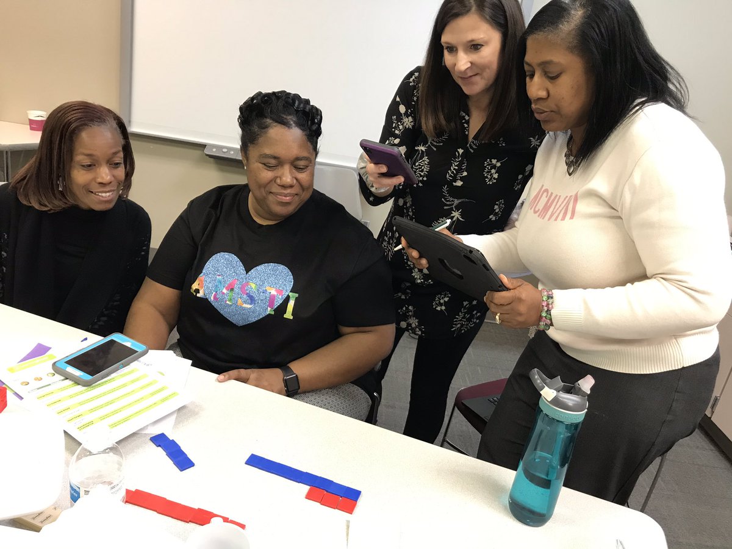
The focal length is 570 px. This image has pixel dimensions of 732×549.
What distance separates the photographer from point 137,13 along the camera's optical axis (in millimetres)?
3066

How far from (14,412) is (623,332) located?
3.55ft

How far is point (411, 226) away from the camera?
1.27 m

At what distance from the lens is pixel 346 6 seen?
2.90m

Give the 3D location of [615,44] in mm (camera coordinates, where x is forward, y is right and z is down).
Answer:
(1021, 448, -413)

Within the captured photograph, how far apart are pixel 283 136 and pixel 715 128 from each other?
258 centimetres

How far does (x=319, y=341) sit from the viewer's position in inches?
59.9

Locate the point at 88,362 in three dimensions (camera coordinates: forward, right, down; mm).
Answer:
(1154, -563, 179)

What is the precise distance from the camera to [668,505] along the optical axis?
2219mm

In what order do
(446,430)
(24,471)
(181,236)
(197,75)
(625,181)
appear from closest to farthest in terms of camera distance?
(24,471) → (625,181) → (181,236) → (446,430) → (197,75)

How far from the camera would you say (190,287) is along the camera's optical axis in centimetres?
153

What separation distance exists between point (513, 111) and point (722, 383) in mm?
1925

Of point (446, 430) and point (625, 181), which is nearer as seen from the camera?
point (625, 181)

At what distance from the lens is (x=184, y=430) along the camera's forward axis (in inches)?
41.8

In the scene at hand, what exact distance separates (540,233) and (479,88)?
1.59 feet

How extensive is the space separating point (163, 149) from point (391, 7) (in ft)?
4.96

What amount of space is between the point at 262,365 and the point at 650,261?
96 cm

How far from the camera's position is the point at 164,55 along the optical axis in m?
3.12

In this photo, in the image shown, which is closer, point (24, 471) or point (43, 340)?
point (24, 471)

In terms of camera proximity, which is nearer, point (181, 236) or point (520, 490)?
point (520, 490)

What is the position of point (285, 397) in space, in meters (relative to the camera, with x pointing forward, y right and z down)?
(1.19, -0.17, 0.26)

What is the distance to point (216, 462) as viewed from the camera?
0.99 m

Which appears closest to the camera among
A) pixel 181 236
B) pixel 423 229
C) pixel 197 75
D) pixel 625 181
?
pixel 625 181
